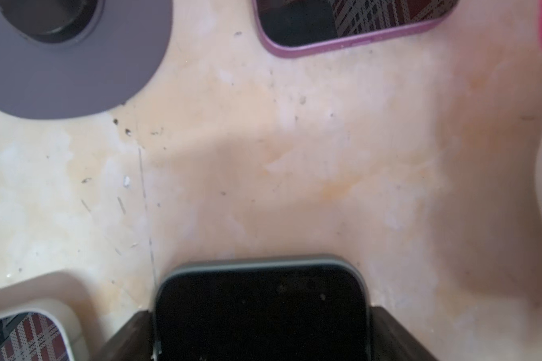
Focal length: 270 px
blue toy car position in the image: not in the image
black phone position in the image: (261, 343)
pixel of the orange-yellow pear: not in view
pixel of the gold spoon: not in frame
